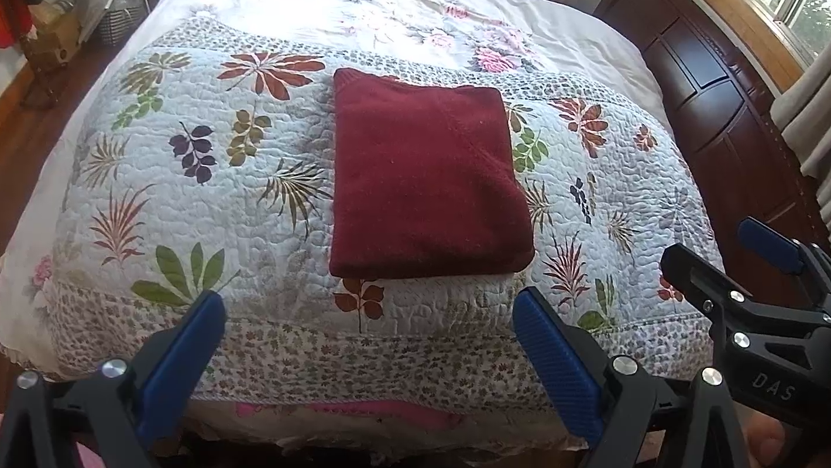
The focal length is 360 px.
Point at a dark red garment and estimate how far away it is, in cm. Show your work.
Pixel: (428, 176)
Edge pixels: (334, 174), (516, 178)
Size in the image = √((516 − 334)² + (178 − 174)²) = 182 px
Actual size ≈ 22.0 cm
Depth = focal length × actual size / size in the image = 360 × 22.0 / 182 = 43.5 cm
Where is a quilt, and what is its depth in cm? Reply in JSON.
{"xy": [193, 164], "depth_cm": 43.7}
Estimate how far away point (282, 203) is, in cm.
44.0
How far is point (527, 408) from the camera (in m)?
0.447
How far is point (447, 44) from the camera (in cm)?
103.4
